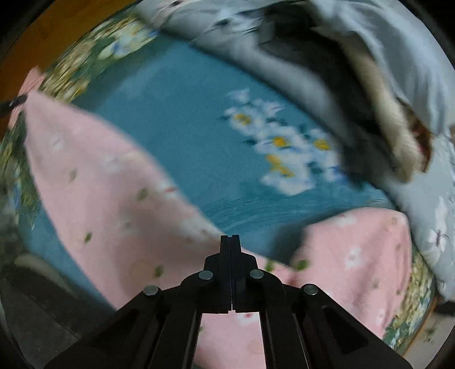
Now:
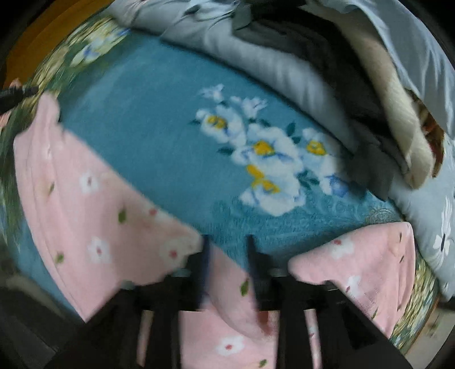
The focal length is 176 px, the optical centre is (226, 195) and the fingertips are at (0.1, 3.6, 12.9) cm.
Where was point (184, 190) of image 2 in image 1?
[214, 172]
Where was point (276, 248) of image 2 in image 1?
[290, 222]
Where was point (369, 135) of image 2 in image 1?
[364, 134]
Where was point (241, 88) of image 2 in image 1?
[262, 92]
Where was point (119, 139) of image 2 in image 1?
[156, 127]
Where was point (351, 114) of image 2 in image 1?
[350, 117]
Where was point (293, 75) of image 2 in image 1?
[305, 85]
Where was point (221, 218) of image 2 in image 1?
[245, 196]
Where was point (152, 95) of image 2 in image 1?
[186, 93]
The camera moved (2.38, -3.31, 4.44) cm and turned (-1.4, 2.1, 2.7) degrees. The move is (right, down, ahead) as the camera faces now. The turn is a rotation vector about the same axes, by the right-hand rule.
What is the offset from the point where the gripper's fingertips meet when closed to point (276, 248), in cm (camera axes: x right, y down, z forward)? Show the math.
Same point in image 1: (290, 222)
Lens distortion: small
With the camera's turn undone = (290, 222) rotated by (1.4, -2.1, -2.7) degrees = (284, 214)
Shift in y = 214 - 248 = -34 px
Pixels from centre = 214 - 195 = 19 px
Depth = (focal length × move down - pixels from centre × move ahead) / shift = (176 × (-3.31) - 19 × 4.44) / (-34) = (-582.56 - 84.36) / (-34) = -666.92 / (-34) = 19.6 cm
Right of the camera ≈ 5.9 cm
Down from the camera ≈ 6.3 cm
From the fingertips = (right, down, depth) - fingertips = (5.9, 6.3, 19.6) - (0.1, 3.6, 12.9) = (5.8, 2.7, 6.7) cm
Between the fingers? no
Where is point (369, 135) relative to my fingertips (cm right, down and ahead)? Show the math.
Same point in image 1: (364, 134)
Lens distortion: too large to triangulate
Depth ≈ 14.1 cm
Right of the camera ≈ 16.2 cm
Down from the camera ≈ -6.9 cm
From the fingertips = (right, down, depth) - fingertips = (16.2, -6.9, 14.1) - (0.1, 3.6, 12.9) = (16.1, -10.5, 1.2) cm
Between the fingers? no
